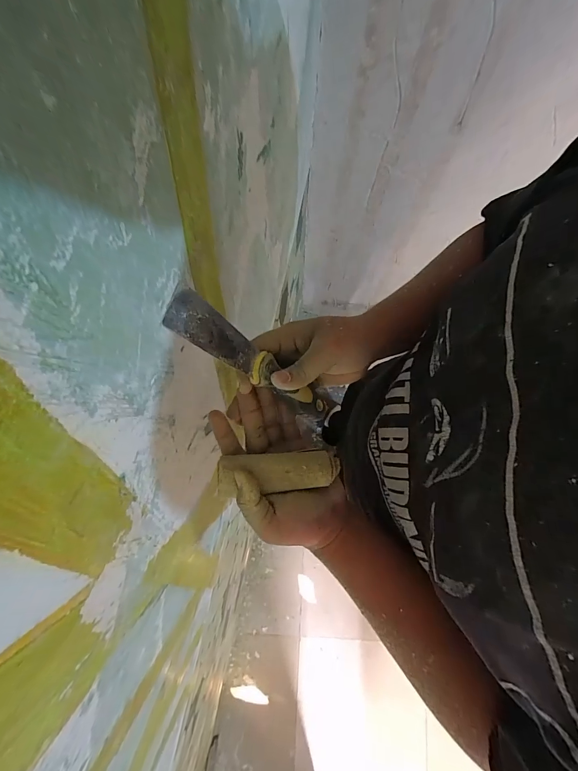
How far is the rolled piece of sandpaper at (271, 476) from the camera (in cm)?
28.9
